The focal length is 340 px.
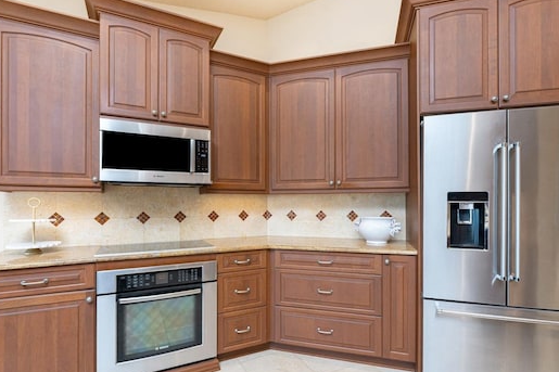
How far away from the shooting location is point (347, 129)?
9.28 ft

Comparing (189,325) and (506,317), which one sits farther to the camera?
(189,325)

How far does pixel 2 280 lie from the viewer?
1.84 meters

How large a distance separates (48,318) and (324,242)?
196 centimetres

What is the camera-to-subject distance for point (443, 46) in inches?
86.5

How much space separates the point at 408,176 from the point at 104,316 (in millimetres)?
2344

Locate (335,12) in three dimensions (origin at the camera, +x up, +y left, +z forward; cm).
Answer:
(164, -53, 326)

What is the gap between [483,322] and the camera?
1997 mm

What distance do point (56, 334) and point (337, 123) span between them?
2468mm

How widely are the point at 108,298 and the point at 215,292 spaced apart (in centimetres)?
72

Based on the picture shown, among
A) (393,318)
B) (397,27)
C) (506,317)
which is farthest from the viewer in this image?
(397,27)

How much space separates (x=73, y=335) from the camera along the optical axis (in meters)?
1.98

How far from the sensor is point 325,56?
114 inches

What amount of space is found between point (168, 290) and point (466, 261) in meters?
1.94

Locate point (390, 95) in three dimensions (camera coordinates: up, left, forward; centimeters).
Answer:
(71, -88, 270)

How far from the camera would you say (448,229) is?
2.10 meters

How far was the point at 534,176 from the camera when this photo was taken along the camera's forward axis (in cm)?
194

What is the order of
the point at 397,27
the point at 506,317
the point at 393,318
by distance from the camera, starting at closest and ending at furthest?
the point at 506,317 → the point at 393,318 → the point at 397,27

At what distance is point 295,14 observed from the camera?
3464 millimetres

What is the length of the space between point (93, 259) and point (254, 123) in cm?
169

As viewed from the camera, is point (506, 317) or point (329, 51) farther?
point (329, 51)

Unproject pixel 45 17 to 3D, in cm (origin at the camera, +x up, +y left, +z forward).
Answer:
(108, 151, 221)

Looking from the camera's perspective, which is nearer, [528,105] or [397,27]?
[528,105]
